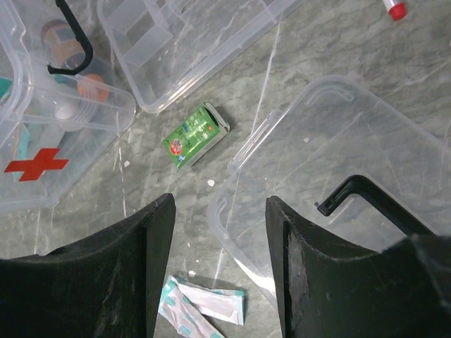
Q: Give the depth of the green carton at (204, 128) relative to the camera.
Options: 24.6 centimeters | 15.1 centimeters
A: 24.6 centimeters
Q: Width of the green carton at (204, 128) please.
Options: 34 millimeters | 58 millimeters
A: 34 millimeters
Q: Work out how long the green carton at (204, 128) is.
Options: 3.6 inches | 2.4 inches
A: 2.4 inches
